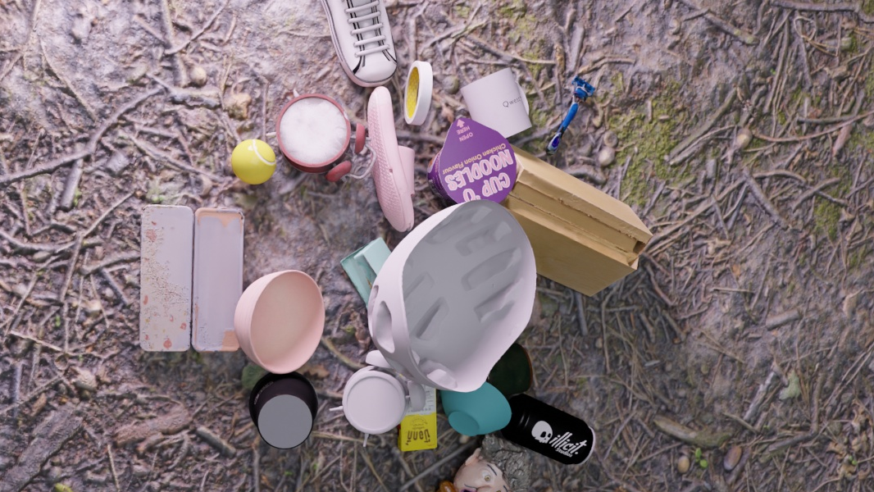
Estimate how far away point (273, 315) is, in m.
1.071
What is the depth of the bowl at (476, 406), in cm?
118.5
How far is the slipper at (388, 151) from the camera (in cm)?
114.0
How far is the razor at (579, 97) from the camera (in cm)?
125.3
